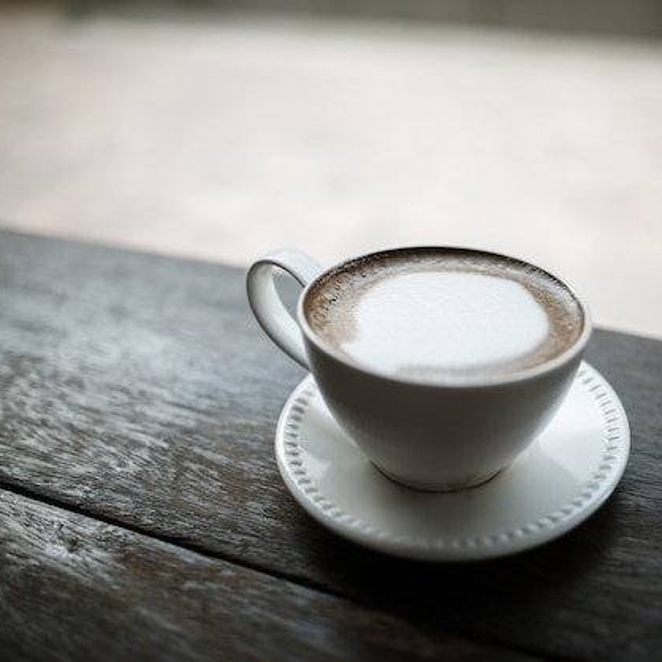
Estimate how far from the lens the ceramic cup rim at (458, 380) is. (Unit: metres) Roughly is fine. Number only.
0.48
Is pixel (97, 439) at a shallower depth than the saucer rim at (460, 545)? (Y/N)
N
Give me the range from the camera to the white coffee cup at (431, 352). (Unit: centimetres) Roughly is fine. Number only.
50
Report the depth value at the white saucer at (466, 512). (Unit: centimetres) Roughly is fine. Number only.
50
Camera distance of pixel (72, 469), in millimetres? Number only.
541
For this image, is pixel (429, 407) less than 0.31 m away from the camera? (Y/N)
N
